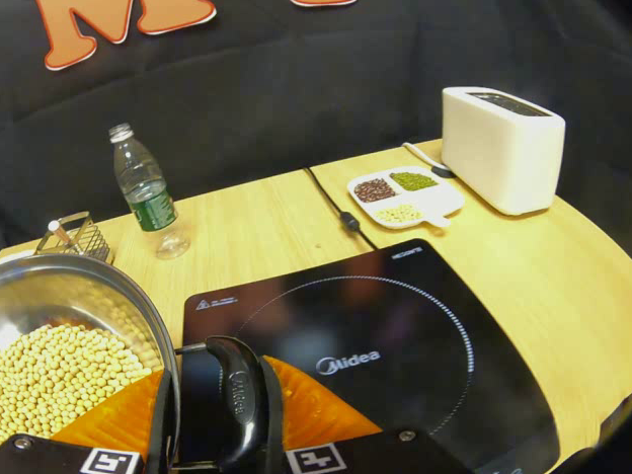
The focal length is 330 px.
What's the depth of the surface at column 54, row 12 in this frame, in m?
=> 0.305
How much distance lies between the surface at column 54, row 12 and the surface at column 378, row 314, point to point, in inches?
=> 29.6
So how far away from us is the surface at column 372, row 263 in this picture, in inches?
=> 12.9
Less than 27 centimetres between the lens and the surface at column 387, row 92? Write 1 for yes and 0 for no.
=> 0
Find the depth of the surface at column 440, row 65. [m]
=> 0.633
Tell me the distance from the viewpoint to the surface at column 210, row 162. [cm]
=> 62.6
